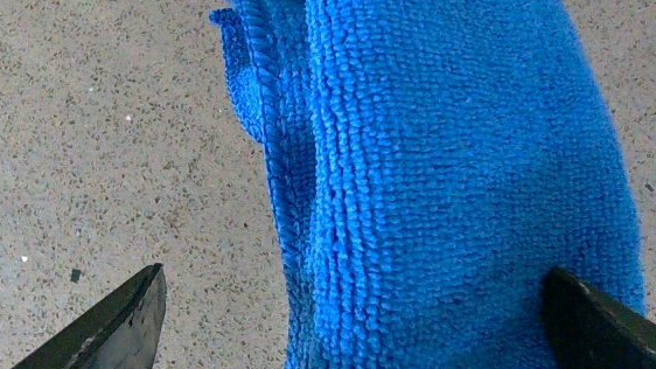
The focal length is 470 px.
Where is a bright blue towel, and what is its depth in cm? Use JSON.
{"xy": [416, 91], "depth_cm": 8.9}
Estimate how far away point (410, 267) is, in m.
0.080
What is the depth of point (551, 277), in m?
0.096
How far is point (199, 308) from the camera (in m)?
0.249
